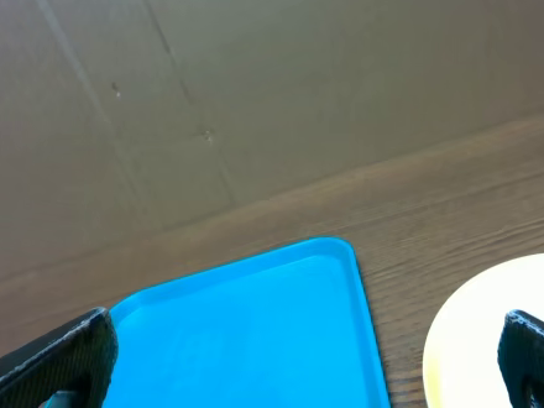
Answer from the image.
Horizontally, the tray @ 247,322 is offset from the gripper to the left.
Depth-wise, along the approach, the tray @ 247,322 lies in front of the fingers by 227 millimeters.
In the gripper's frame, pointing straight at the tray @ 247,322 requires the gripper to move down.
